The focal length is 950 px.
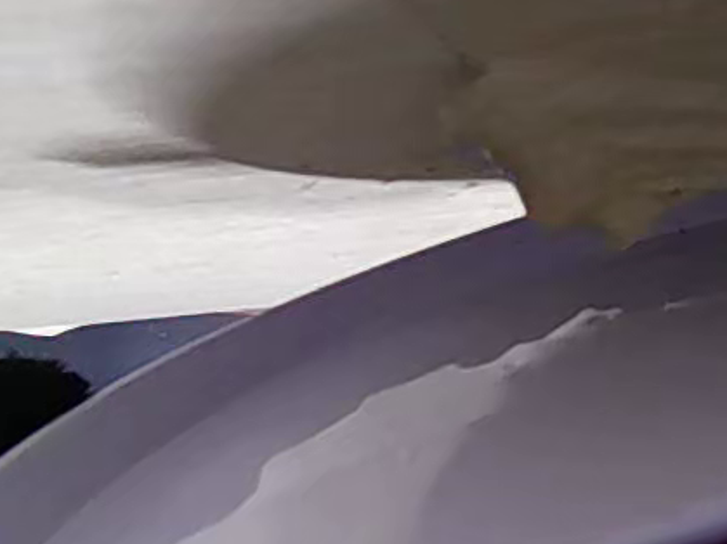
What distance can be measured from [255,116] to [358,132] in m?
0.016

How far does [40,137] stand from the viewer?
0.428 ft

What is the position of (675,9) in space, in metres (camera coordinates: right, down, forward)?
(0.028, -0.024, 0.082)

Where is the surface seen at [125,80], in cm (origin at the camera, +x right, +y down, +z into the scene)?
(-2.2, -1.9, 10.6)

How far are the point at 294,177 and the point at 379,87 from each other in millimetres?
58

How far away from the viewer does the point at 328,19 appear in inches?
3.46

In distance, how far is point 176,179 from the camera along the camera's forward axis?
0.552 ft

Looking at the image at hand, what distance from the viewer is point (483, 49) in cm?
9.5

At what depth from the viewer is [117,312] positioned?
1.824ft

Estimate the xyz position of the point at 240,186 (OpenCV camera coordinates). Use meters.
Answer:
(-0.019, -0.015, 0.174)

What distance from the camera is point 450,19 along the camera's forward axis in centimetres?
8.8

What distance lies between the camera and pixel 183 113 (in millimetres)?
120

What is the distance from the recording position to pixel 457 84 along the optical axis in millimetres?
108

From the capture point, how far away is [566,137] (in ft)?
0.348
